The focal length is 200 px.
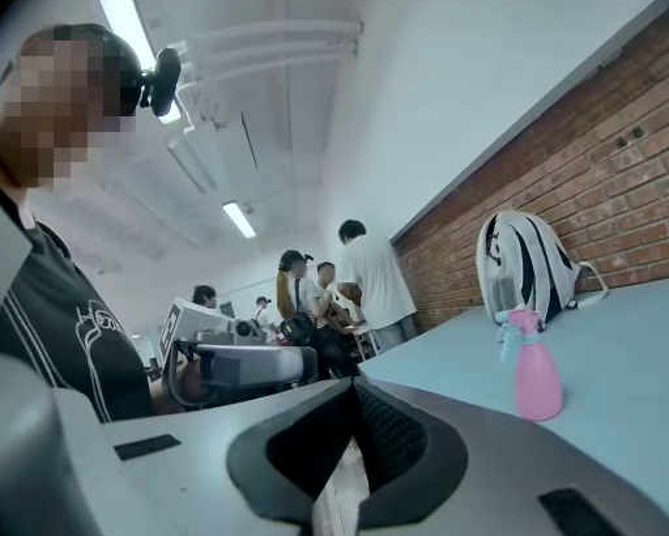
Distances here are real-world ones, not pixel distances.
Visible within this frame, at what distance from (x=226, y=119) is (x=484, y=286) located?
217.1 centimetres

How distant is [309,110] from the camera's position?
1885 mm

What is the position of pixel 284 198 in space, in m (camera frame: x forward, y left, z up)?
(3.336, 0.875, 1.207)

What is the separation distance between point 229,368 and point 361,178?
6.373 ft

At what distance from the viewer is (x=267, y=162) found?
8.111 feet

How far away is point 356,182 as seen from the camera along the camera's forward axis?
192.9 cm

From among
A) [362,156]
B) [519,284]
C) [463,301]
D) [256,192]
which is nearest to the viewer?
[519,284]

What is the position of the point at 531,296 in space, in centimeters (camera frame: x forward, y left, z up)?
(42.7, -59.2, -7.4)

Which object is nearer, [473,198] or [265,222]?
[473,198]

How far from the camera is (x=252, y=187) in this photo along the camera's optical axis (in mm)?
2835

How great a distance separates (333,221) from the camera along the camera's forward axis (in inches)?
123.75

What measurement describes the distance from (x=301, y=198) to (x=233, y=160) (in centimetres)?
166.3

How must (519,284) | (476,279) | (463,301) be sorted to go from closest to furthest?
1. (519,284)
2. (476,279)
3. (463,301)

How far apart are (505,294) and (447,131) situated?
78.6 centimetres

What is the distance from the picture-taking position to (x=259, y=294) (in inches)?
160.36

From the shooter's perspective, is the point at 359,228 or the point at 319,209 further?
the point at 319,209

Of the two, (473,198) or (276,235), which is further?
(276,235)

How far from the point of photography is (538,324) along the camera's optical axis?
207 millimetres

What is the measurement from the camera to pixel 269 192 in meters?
3.08

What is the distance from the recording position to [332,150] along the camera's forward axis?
2279 millimetres

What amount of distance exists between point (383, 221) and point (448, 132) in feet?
3.02

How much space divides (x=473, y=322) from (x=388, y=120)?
4.399ft

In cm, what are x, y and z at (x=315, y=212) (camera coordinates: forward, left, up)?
(412.4, 40.6, 116.8)
